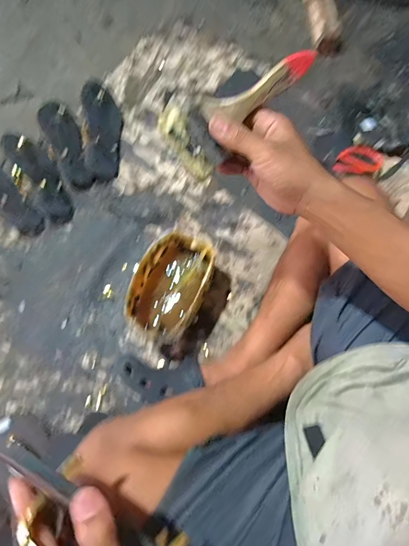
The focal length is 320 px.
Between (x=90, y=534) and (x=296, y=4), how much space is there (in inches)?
44.25

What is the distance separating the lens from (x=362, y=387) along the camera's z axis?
17.08 inches

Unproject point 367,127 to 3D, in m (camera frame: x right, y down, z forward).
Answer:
(0.370, -0.332, 0.724)

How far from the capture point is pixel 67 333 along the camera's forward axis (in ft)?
2.08

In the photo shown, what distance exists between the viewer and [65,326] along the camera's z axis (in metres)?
0.64

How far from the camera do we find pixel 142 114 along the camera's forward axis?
30.80 inches

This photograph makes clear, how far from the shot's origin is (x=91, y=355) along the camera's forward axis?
0.62 metres

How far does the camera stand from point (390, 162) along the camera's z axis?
712mm

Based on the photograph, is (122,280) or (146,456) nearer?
(146,456)

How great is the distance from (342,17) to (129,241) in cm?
79.8

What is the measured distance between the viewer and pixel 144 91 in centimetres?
80.2

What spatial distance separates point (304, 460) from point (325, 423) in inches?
2.00

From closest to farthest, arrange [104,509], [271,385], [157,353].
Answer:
1. [104,509]
2. [271,385]
3. [157,353]

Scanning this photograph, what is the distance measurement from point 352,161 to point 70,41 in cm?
82.6

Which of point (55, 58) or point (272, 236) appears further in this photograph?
point (55, 58)

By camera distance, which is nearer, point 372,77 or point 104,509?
point 104,509

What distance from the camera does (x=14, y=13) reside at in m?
0.86

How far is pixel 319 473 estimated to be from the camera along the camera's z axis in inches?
13.80

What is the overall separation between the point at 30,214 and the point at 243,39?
729mm

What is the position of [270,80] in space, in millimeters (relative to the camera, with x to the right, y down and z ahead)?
(66, -190, 315)

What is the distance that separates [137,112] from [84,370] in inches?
24.05

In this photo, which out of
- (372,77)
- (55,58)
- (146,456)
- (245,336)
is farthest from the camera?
(55,58)

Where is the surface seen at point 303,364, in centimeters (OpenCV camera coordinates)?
(16.0, 14.9, 51.4)
